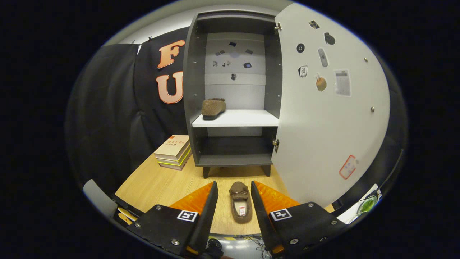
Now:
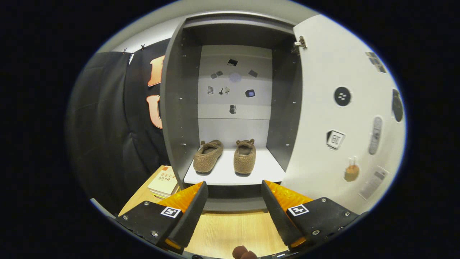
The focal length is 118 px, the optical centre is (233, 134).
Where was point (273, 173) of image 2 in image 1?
[269, 119]
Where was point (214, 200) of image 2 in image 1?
[218, 157]
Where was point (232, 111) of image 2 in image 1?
[233, 78]
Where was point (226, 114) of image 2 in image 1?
[228, 81]
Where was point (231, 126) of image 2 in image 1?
[233, 89]
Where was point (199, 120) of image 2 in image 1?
[206, 86]
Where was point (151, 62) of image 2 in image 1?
[160, 49]
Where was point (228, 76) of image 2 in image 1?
[229, 53]
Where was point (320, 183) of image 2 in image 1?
[305, 105]
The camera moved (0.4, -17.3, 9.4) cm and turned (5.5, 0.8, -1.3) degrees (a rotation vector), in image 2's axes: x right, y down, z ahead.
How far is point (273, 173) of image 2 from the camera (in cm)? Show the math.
Same point in image 1: (269, 119)
Lens distortion: too large to triangulate
Estimated depth ≈ 36.5 cm
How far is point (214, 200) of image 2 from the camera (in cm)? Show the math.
Same point in image 1: (218, 157)
Lens distortion: too large to triangulate
Estimated depth ≈ 42.5 cm
